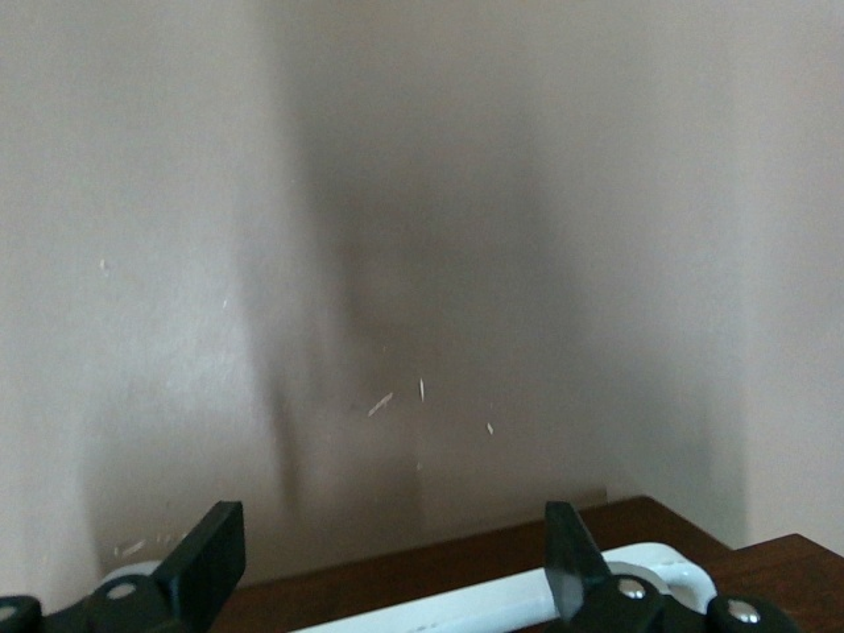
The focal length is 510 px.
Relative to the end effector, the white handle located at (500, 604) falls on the right.
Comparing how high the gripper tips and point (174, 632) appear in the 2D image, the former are higher.
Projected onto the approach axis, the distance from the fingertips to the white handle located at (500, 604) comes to 0.020 m.
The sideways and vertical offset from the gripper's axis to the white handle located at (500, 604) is 0.038 m right and 0.044 m down.
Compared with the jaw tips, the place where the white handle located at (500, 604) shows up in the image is lower.
